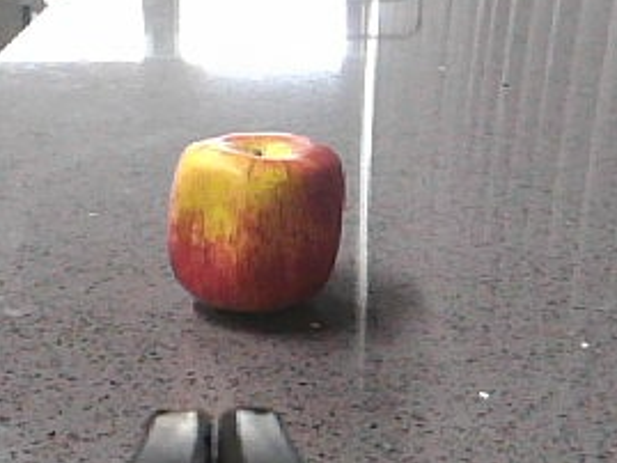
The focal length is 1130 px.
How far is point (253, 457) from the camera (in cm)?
10.8
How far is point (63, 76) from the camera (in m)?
0.831
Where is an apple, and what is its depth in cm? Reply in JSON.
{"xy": [255, 205], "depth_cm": 40.8}
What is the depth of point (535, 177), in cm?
59.1
